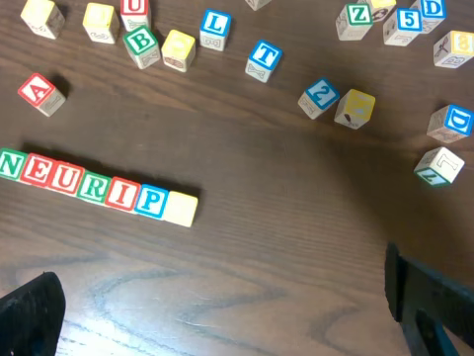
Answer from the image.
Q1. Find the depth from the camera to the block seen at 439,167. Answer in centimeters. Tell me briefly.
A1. I'd say 34.5 cm.

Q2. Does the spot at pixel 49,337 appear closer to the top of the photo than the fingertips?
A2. No.

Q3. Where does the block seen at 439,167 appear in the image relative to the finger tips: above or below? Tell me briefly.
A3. In the image, the block seen at 439,167 is above the finger tips.

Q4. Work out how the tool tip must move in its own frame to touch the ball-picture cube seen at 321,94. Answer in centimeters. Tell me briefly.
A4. Should be 11.3 cm right, 0.7 cm up and 29.0 cm forward.

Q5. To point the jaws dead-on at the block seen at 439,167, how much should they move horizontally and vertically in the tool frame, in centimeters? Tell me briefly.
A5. The gripper should go 23.9 cm right and 6.3 cm down.

